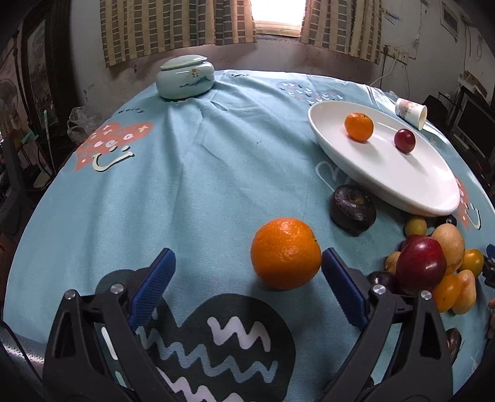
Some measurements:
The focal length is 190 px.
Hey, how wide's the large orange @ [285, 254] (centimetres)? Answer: 3.9 cm.
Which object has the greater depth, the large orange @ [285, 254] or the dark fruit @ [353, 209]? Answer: The dark fruit.
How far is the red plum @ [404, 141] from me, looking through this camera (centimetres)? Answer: 21.5 cm.
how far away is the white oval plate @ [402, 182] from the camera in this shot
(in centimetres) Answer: 18.0 cm.
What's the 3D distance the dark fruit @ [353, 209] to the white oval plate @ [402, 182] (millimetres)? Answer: 121 mm.
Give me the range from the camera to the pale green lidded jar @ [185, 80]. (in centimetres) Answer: 32.0 cm.
